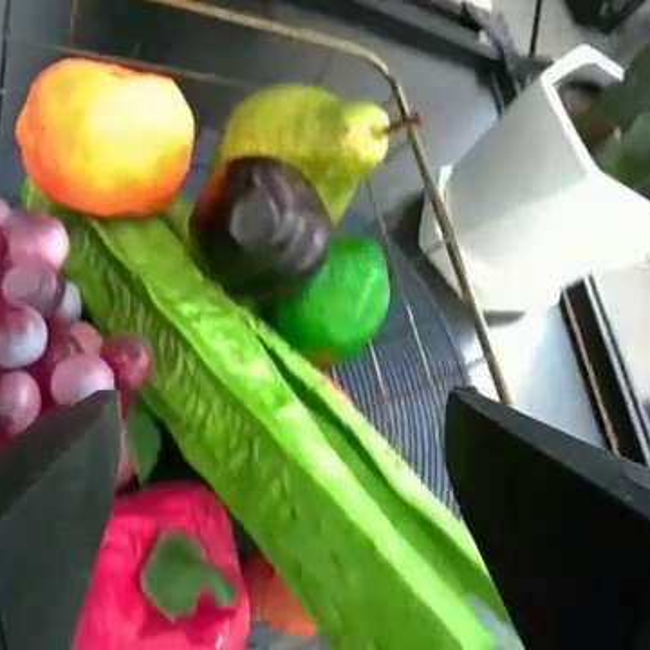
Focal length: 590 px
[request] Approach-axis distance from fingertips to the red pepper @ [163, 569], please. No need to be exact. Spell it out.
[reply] Six centimetres.
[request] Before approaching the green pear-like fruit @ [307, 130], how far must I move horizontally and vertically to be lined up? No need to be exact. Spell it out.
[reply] Two centimetres right, four centimetres up.
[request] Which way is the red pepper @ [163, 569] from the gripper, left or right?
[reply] Left.
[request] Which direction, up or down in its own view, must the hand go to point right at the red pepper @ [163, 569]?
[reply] Down.
